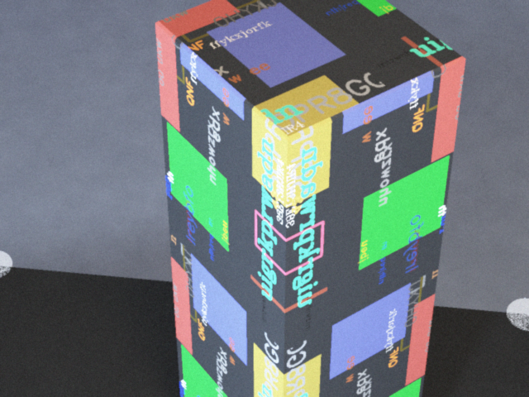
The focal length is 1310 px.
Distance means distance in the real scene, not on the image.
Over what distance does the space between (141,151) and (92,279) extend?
1733 millimetres

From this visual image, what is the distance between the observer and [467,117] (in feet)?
7.882

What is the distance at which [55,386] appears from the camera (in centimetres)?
55.9

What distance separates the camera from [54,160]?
231.3 centimetres

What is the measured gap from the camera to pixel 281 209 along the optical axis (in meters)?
0.383

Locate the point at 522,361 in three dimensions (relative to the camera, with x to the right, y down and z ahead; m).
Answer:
(0.113, 0.071, 0.569)

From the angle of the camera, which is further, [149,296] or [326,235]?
[149,296]

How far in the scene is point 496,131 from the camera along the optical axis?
7.784ft

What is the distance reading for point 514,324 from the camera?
1.920 ft

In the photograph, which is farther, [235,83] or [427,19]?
[427,19]

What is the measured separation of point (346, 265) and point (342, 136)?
0.185 feet

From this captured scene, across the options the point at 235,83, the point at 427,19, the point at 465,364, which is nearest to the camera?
the point at 235,83

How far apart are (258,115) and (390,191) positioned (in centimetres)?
5.9

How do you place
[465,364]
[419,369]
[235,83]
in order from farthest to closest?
1. [465,364]
2. [419,369]
3. [235,83]

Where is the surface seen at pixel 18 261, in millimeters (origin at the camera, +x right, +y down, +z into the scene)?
(-401, 103, 2127)

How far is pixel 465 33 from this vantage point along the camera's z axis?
2.596 meters

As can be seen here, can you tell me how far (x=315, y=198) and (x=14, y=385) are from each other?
0.227m

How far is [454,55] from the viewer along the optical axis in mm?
391

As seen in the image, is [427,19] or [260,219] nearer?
[260,219]

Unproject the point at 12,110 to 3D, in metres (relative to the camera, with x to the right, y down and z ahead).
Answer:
(-0.466, -0.163, 2.416)

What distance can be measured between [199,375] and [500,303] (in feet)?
5.296

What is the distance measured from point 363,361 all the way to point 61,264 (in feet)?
5.598

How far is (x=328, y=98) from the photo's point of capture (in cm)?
37.5
